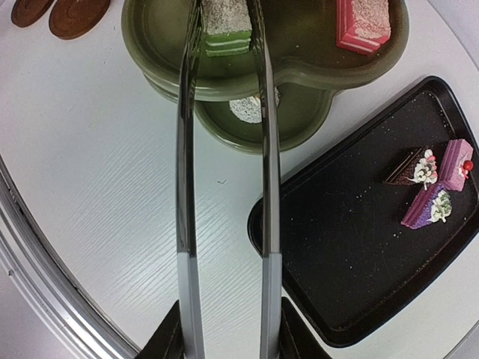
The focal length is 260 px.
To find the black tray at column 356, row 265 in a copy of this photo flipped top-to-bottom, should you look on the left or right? right
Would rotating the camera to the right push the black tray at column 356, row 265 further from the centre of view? no
